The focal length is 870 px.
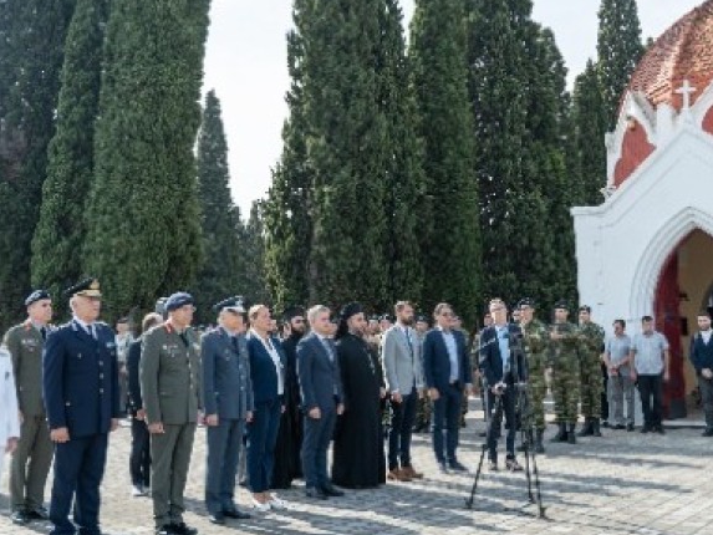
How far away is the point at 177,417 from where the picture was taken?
22.6 feet

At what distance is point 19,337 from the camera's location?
7.64 meters

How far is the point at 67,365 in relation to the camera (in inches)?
251

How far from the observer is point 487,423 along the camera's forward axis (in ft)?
33.9

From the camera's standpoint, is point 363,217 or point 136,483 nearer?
point 136,483

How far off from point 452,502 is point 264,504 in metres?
1.77

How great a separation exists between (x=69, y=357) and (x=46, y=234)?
54.3ft

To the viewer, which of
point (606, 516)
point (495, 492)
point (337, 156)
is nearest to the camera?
point (606, 516)

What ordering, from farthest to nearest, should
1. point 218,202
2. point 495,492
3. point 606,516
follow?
point 218,202, point 495,492, point 606,516

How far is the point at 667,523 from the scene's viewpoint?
7067 mm

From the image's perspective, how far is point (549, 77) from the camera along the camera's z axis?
24.0m

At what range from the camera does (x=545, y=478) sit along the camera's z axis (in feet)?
31.5

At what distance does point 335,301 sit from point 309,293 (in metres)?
0.66

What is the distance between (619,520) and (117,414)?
417cm

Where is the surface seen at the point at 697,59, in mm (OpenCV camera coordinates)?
(8009, -4897, 20050)

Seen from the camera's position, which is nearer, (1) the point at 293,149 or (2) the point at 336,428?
(2) the point at 336,428

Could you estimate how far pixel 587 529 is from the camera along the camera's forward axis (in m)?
6.90

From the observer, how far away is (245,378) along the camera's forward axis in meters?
7.72

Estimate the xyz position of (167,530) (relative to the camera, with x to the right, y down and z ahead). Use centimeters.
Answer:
(-147, 204, 682)

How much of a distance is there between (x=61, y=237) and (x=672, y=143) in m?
14.7

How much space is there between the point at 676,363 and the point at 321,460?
10.4m

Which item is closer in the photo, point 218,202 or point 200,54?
point 200,54

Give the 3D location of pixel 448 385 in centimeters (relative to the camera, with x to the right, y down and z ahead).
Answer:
(107, 137, 1007)
